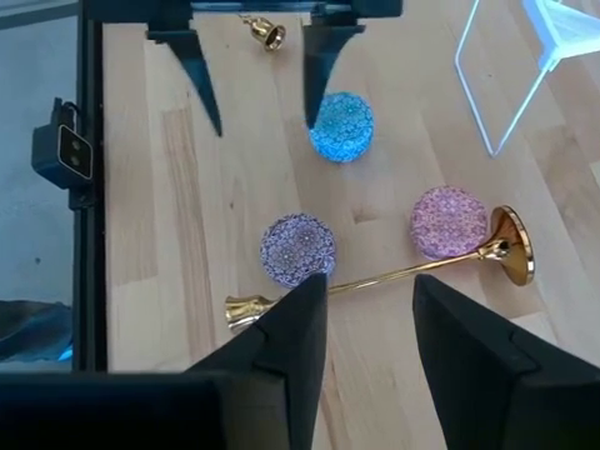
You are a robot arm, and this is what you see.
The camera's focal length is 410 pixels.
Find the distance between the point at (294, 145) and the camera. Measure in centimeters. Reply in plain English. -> The point at (294, 145) lies at roughly 41.6 cm from the camera.
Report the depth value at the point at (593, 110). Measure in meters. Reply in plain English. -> The point at (593, 110) sits 0.387 m from the camera.
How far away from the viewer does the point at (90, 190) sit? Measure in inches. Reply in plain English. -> The point at (90, 190) lies at roughly 16.4 in from the camera.
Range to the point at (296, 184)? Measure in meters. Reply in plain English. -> Along the camera's viewing axis, the point at (296, 184) is 0.400 m out.
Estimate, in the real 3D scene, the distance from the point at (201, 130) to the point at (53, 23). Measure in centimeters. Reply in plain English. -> The distance of the point at (201, 130) from the point at (53, 23) is about 164.8 cm.
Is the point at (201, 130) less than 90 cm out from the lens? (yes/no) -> Yes.
